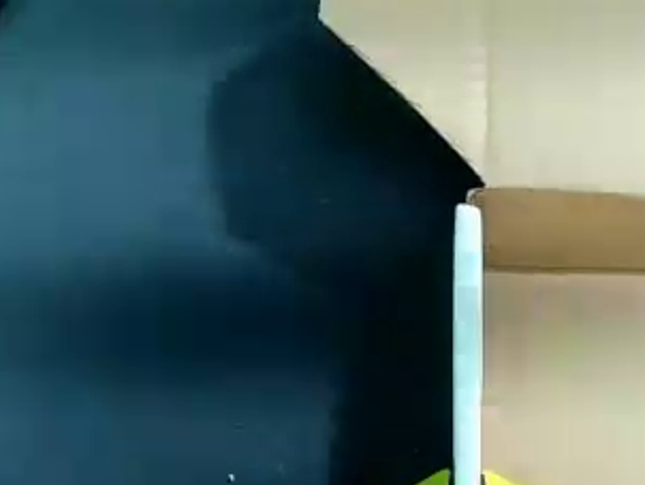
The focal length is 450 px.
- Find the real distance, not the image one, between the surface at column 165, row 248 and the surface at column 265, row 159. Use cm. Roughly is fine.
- About 4 centimetres.
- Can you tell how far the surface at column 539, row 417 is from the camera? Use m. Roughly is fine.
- About 0.10 metres.
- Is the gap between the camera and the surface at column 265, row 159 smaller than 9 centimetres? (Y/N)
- N.
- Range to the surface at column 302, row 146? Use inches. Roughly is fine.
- About 6 inches.
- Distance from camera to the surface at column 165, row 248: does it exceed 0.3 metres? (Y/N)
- N.
